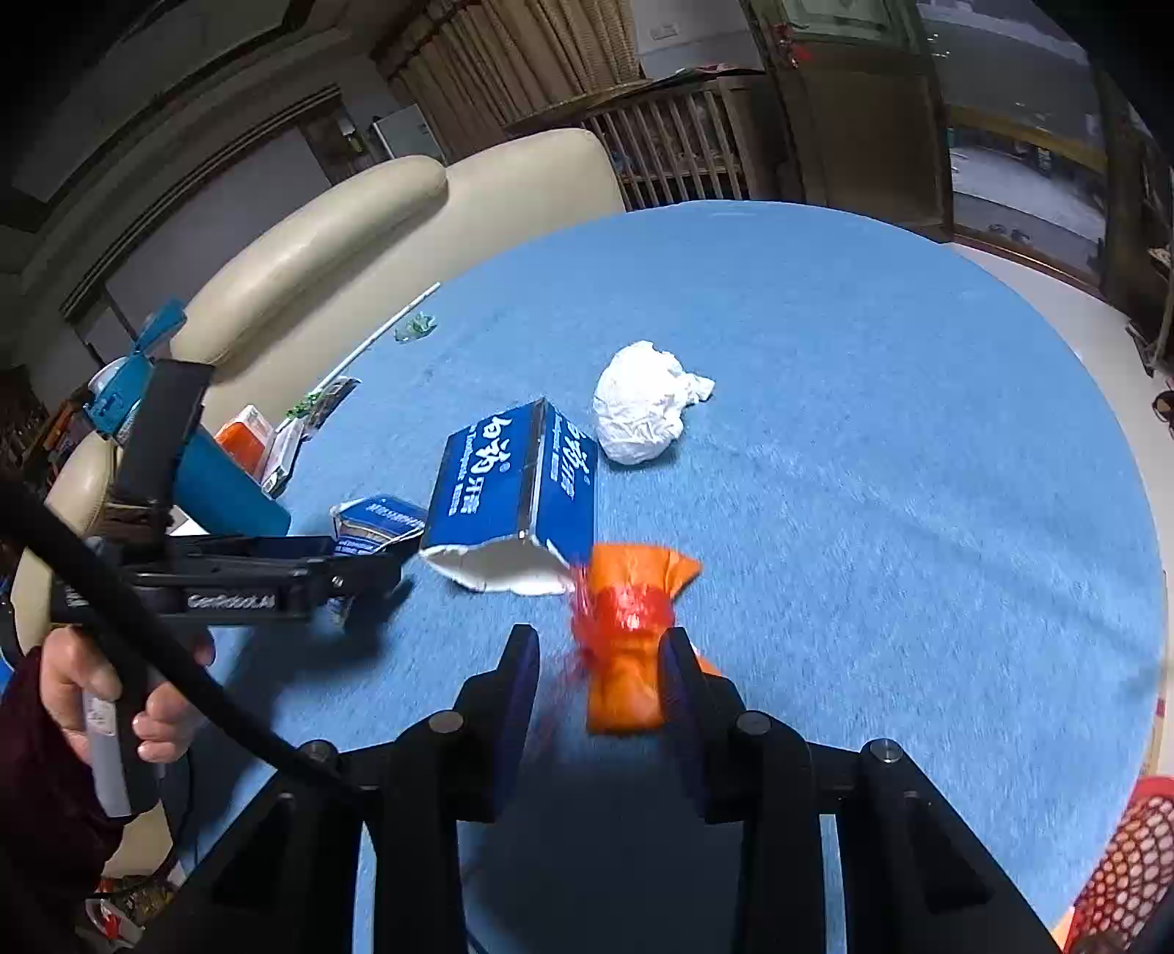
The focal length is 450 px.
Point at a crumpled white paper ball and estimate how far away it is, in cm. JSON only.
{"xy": [645, 410], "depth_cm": 20.9}
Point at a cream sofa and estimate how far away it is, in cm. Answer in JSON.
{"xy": [352, 244], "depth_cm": 55.0}
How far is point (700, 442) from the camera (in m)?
0.222
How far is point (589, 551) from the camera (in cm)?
20.0
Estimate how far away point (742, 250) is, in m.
0.359
